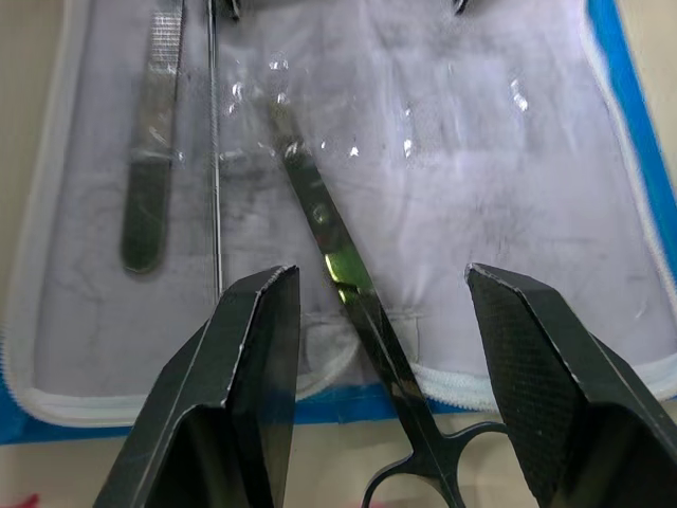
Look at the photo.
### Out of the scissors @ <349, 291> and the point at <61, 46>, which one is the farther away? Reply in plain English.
The point at <61, 46> is deeper.

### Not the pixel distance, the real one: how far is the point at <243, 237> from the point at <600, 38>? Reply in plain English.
133 mm

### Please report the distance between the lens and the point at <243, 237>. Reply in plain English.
Somewhere near 115 mm.

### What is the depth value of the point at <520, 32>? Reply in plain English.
That's 139 mm.

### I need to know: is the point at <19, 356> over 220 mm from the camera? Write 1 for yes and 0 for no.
0

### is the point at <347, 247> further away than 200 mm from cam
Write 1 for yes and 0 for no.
0

